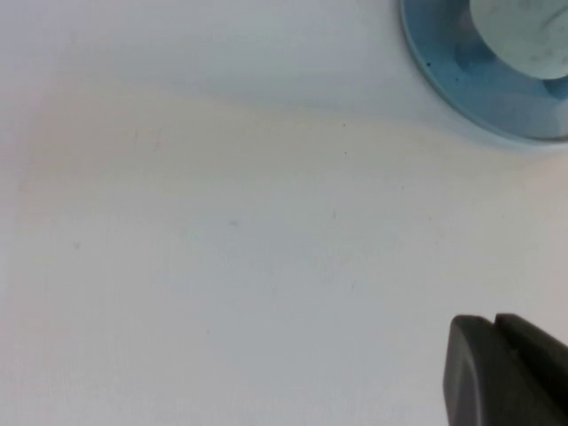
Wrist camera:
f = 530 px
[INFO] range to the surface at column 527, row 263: 350mm
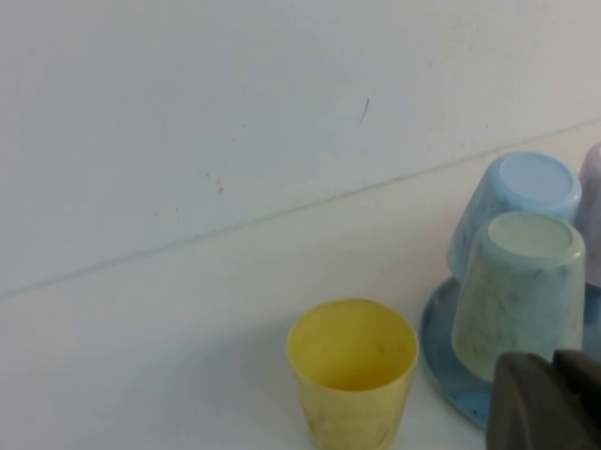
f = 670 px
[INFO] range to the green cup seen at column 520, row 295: 381mm
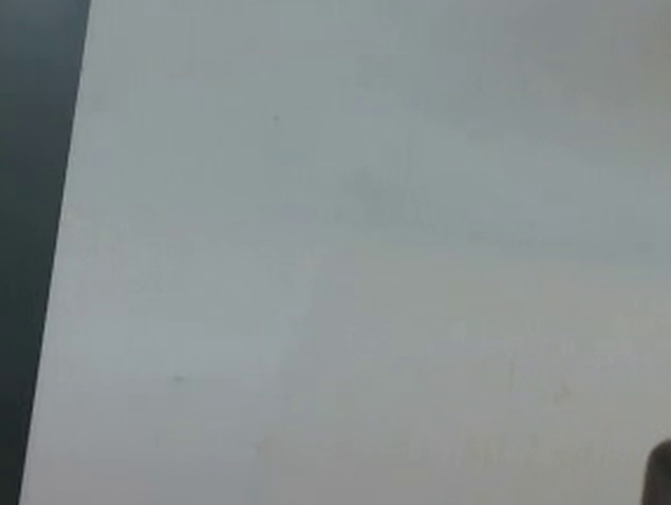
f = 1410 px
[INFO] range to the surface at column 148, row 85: 422mm
